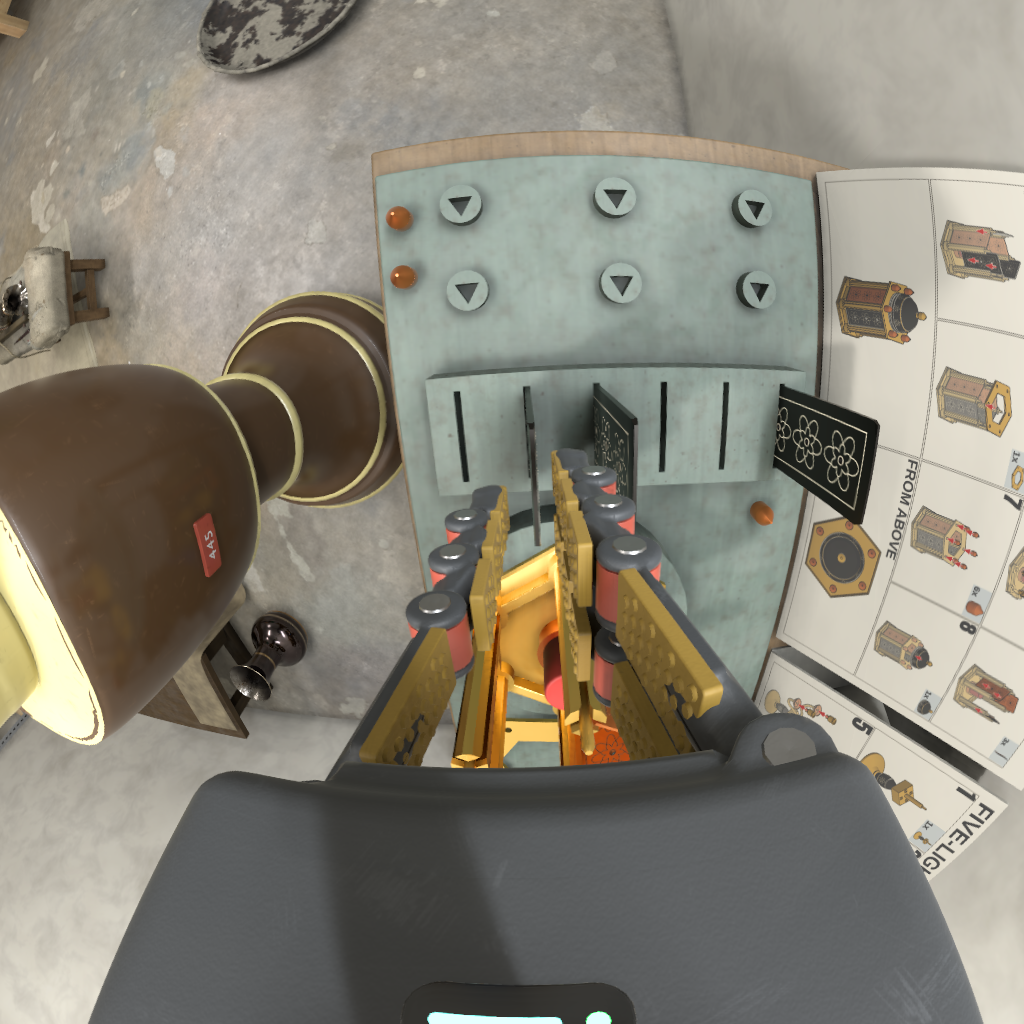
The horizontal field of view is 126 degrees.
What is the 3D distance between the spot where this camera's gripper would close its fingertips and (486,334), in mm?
182

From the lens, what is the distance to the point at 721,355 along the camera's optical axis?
297 millimetres

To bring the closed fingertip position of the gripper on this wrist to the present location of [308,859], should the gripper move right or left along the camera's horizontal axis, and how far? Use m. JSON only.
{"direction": "left", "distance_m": 0.028}

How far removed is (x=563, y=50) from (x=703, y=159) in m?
1.029

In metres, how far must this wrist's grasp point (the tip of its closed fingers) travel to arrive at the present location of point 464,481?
0.150

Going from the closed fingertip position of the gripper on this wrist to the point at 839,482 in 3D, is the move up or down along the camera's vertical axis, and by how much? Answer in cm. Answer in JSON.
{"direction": "up", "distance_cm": 2.2}

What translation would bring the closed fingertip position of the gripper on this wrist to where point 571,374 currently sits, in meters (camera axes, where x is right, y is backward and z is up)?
(0.030, -0.111, 0.090)

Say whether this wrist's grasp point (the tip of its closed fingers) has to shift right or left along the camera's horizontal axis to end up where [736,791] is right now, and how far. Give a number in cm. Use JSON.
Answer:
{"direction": "right", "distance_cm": 1.8}

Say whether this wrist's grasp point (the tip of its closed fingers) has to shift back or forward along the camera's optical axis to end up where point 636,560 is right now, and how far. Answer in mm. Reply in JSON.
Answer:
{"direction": "back", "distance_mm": 73}

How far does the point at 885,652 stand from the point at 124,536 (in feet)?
2.077

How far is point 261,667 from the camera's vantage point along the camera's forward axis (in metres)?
1.252

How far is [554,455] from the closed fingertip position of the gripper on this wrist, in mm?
27

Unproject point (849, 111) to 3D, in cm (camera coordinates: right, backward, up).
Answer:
(42.9, -32.0, 50.9)

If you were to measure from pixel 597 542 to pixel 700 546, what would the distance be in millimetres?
278

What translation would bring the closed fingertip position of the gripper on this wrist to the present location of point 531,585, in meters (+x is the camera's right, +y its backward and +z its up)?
(0.007, -0.156, -0.047)

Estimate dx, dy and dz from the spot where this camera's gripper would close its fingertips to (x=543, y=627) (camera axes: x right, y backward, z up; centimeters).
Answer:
(1.7, -17.9, -8.3)

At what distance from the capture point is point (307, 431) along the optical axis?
77.4cm

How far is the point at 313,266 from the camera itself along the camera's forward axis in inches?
39.56

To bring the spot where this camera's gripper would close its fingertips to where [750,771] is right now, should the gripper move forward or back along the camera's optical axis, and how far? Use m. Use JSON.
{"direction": "back", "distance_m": 0.124}

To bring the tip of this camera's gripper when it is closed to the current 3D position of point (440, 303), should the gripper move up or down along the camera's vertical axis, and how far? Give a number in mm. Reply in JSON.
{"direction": "up", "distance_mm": 146}
